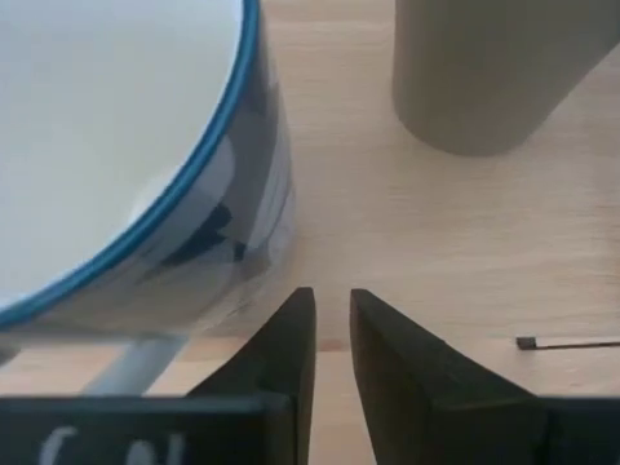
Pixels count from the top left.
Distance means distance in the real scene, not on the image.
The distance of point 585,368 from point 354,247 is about 8.5 centimeters.
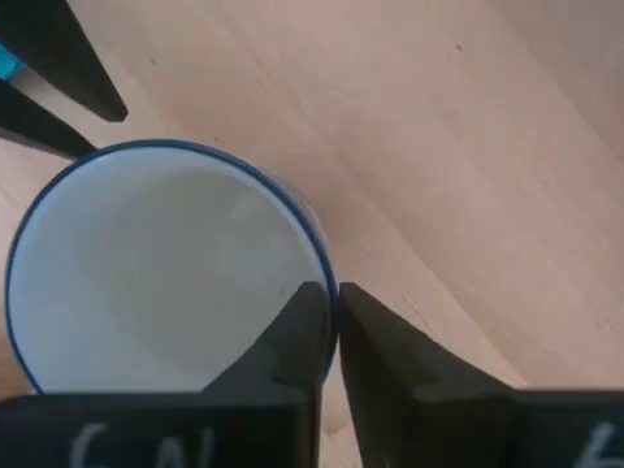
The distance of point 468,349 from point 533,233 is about 6.2 centimeters.
